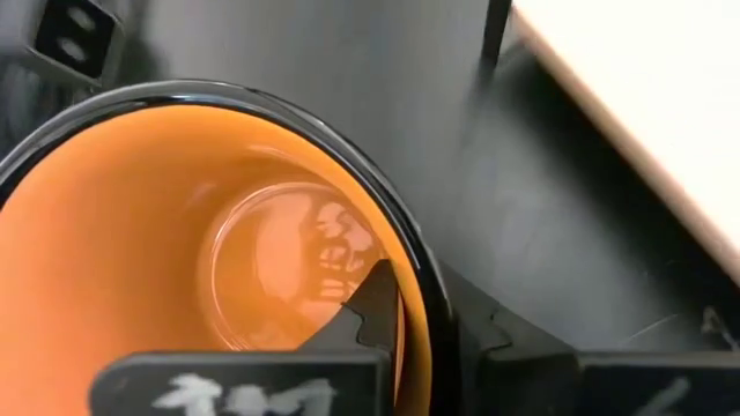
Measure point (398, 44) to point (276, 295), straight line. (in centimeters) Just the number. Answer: 13
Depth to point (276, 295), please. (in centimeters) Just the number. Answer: 16
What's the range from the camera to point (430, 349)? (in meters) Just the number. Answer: 0.08
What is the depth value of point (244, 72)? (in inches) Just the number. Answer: 8
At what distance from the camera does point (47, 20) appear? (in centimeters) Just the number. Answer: 18
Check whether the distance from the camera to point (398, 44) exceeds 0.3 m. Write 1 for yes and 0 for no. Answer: 0
